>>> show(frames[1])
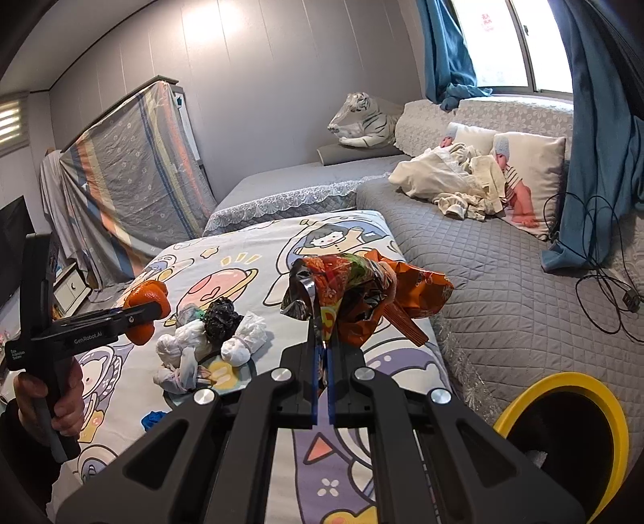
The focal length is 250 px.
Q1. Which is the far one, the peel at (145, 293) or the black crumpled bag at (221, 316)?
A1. The black crumpled bag

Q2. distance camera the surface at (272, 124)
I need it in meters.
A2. 2.02 metres

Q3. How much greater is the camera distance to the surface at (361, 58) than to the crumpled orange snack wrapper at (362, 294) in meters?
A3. 1.61 metres

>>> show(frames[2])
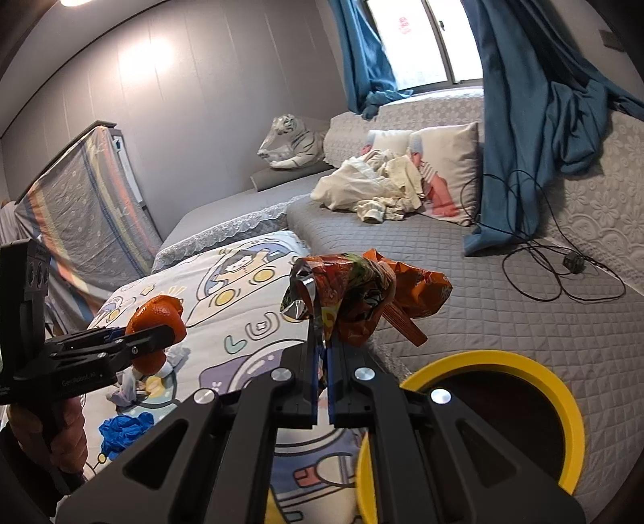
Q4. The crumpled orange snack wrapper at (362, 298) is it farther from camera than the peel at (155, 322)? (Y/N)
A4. N

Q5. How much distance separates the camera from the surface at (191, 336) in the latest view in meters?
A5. 0.38 metres

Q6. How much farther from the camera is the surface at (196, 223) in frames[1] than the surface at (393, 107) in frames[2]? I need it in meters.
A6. 0.64 metres

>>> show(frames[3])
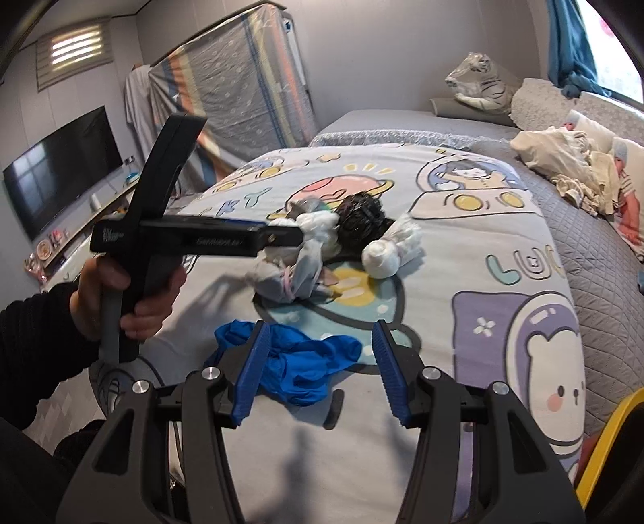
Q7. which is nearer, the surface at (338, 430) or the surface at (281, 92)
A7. The surface at (338, 430)

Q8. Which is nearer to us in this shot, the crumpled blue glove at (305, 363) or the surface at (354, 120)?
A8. The crumpled blue glove at (305, 363)

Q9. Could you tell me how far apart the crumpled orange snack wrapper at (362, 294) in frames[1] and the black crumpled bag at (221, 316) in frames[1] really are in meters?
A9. 0.25 metres

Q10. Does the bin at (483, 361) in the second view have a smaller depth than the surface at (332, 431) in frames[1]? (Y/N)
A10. N

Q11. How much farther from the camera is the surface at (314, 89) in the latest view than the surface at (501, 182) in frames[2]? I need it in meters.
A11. 1.30 metres

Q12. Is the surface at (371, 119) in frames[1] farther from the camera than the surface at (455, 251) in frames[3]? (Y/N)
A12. Y

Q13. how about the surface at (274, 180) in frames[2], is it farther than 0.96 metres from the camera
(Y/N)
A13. Y

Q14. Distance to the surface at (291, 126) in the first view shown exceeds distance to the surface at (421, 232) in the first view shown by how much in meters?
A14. 1.31 metres

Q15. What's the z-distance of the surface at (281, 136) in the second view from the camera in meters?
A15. 1.93 metres

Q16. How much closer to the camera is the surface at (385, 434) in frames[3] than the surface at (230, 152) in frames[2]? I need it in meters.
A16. 1.97 metres

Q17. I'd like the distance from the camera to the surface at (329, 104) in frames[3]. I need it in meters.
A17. 2.01 metres

